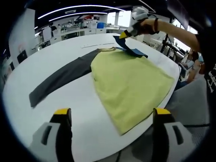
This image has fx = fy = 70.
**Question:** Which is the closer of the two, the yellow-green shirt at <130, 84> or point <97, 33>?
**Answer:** the yellow-green shirt at <130, 84>

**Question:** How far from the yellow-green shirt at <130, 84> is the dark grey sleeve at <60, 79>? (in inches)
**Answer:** 10.2 in

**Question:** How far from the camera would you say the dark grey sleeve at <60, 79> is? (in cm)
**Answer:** 22.4 cm

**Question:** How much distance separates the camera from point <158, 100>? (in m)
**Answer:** 0.195 m

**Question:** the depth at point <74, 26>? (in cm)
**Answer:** 387.1 cm

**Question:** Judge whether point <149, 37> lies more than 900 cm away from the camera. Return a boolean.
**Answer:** false

